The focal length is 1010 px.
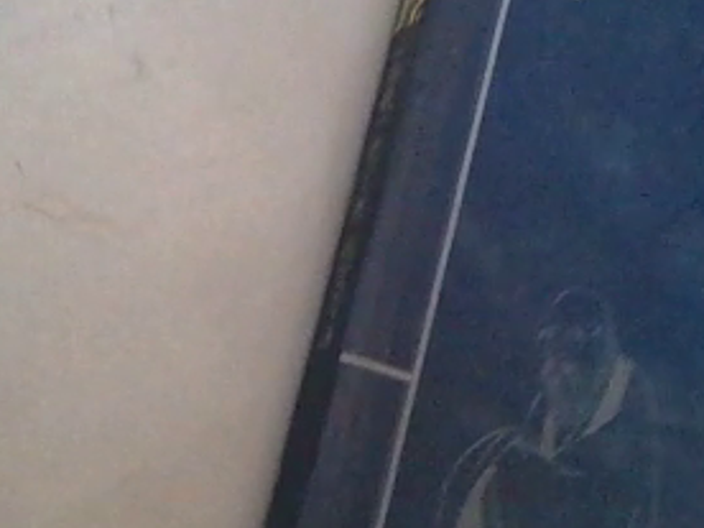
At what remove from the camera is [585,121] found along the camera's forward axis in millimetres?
126

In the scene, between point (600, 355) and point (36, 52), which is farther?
point (600, 355)

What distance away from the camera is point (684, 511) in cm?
12.6

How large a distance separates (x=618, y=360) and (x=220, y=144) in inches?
2.17

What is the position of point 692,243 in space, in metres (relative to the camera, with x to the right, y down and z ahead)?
(0.046, -0.003, 0.131)

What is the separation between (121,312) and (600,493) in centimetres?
6.1

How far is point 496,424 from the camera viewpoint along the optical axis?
11.5 cm

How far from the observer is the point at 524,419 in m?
0.117

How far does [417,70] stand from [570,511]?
55 millimetres

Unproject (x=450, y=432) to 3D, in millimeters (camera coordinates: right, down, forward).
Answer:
(11, 19, 112)

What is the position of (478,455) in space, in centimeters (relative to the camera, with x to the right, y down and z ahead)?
(1.5, 2.2, 11.3)

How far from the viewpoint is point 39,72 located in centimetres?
10.2

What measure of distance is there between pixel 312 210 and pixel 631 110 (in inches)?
1.77

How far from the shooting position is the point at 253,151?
112 millimetres

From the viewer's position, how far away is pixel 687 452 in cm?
12.7

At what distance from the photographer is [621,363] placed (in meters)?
0.124

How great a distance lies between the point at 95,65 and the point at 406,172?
0.113ft

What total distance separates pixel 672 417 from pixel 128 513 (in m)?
0.069

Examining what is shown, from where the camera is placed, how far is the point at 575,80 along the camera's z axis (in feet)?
0.412
